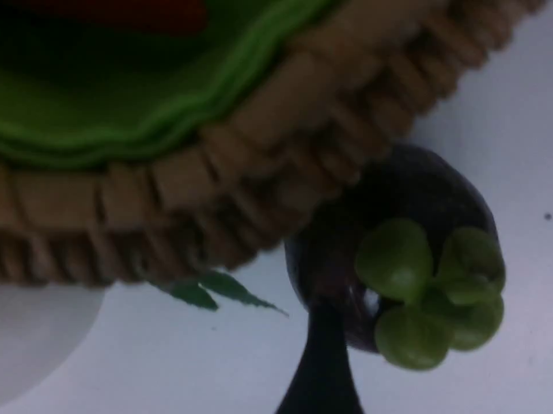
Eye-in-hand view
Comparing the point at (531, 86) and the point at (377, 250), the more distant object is the point at (531, 86).
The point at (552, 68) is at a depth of 7.4 in.
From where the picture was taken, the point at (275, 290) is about 7.6 in away.
